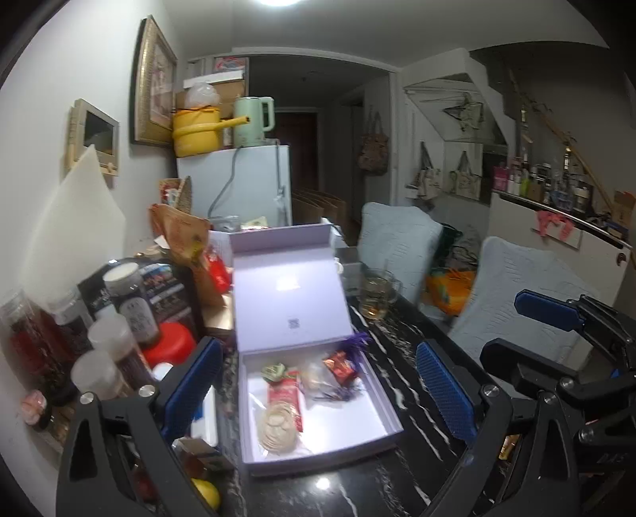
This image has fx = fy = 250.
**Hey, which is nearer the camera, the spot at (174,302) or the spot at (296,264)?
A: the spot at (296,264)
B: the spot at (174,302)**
B

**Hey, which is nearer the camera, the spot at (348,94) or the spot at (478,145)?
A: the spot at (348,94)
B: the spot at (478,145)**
B

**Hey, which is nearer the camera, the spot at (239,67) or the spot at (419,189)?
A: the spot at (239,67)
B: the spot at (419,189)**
A

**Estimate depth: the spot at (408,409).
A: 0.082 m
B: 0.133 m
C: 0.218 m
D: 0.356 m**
D

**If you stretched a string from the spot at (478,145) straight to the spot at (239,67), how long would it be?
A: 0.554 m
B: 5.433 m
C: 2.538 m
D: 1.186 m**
C

